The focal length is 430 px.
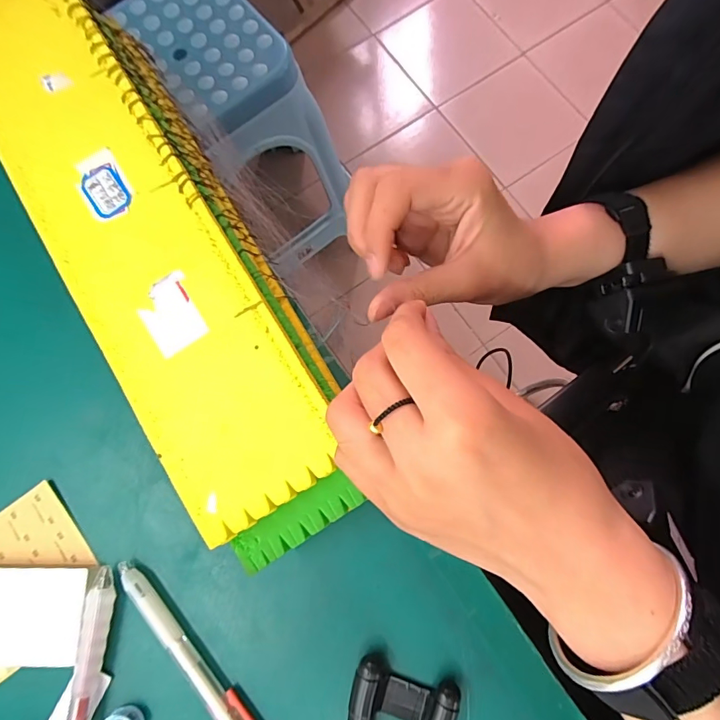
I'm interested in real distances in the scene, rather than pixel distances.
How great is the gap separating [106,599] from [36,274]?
20.0 centimetres

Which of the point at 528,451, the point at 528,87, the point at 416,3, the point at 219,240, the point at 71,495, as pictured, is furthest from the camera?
the point at 416,3

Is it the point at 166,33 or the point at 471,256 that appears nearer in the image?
the point at 471,256

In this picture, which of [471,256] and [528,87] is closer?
[471,256]

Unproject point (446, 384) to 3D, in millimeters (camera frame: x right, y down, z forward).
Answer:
(32, 10, 151)

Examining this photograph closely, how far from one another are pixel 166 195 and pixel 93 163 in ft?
0.145

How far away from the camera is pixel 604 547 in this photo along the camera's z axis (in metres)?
0.153

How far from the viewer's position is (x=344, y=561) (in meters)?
0.241

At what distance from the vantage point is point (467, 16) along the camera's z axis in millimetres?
1354

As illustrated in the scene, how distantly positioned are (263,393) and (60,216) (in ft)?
0.475

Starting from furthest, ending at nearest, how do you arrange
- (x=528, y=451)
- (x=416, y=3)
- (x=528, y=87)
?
(x=416, y=3) → (x=528, y=87) → (x=528, y=451)

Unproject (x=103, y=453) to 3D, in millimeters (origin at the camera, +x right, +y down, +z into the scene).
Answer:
(-148, 57, 270)

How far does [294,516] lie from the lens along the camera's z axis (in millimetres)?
212

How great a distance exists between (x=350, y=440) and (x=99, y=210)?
0.184 meters

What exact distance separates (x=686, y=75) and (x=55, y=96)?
0.329 metres

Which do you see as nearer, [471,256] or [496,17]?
[471,256]

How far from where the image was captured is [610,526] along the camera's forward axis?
16.0 centimetres

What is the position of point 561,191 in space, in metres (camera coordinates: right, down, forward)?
(0.157, -0.127, 0.327)

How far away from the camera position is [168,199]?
0.245m

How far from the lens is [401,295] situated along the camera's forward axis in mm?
238

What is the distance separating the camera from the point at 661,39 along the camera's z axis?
0.662 ft

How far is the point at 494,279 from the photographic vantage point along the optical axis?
0.244 meters

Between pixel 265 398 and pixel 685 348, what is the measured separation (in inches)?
13.89
